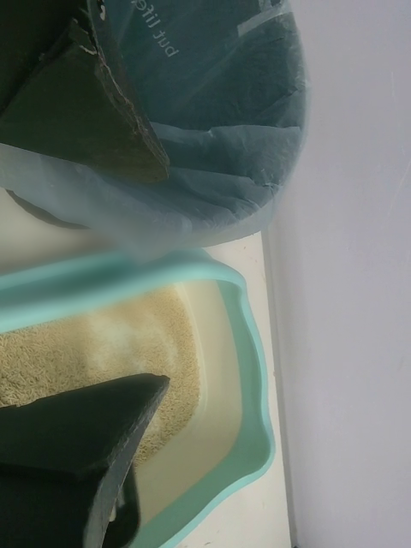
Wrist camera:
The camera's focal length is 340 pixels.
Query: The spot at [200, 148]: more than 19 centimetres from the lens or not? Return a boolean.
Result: true
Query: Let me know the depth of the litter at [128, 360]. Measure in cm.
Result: 47.4 centimetres
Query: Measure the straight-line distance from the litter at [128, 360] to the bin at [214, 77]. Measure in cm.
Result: 36.5 centimetres
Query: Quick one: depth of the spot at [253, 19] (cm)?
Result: 27.7 centimetres
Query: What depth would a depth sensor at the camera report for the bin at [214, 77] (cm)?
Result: 32.1 centimetres
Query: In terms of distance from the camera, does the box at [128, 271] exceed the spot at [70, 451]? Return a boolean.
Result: true
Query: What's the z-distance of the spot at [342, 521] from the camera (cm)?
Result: 63.0 centimetres
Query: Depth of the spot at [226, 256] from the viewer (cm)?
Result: 58.3 centimetres
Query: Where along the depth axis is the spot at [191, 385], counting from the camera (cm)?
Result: 53.4 centimetres
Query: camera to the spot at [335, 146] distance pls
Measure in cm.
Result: 52.5 centimetres
